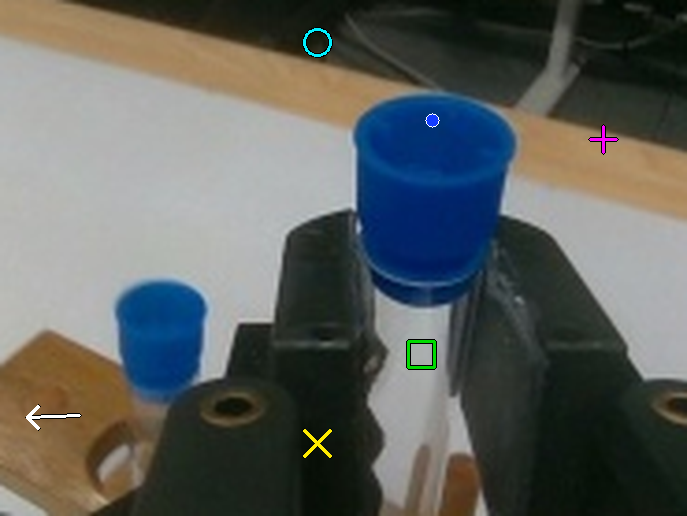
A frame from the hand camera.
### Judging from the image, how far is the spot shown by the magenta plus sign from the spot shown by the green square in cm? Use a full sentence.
A straight line from the spot shown by the magenta plus sign to the spot shown by the green square would be 41.8 cm long.

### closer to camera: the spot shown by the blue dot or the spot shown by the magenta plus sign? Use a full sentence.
Between the spot shown by the blue dot and the spot shown by the magenta plus sign, the one closer to the camera is the spot shown by the blue dot.

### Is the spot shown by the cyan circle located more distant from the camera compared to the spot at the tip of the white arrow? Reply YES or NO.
YES

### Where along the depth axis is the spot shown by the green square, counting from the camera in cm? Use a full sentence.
Relative to the camera, the spot shown by the green square sits at a depth of 8.6 cm.

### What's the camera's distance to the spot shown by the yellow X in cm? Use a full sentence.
The depth of the spot shown by the yellow X is 8.0 cm.

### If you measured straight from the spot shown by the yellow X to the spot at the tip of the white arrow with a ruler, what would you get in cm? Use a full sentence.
The direct distance between the spot shown by the yellow X and the spot at the tip of the white arrow works out to 11.8 cm.

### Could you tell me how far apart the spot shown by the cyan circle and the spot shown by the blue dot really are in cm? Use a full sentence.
A string stretched from the spot shown by the cyan circle to the spot shown by the blue dot would measure 186.6 cm.

